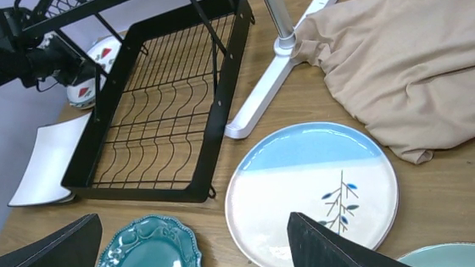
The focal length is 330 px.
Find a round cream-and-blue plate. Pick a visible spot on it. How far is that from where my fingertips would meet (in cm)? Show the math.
Where the fingertips would meet: pixel (192, 221), depth ≈ 14.9 cm
Round cream-and-blue plate: pixel (314, 192), depth ≈ 41.3 cm
Ahead = object depth − fingertip depth = 41.3 − 14.9 = 26.4 cm
Right of the fingertips ≈ 14.1 cm
Down from the fingertips ≈ 0.0 cm
Distance = √(ahead² + right² + down²) = √(26.4² + 14.1² + 0.0²) = 29.9 cm
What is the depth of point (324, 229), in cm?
11.8
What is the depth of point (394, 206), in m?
0.357
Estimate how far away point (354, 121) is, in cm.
44.7
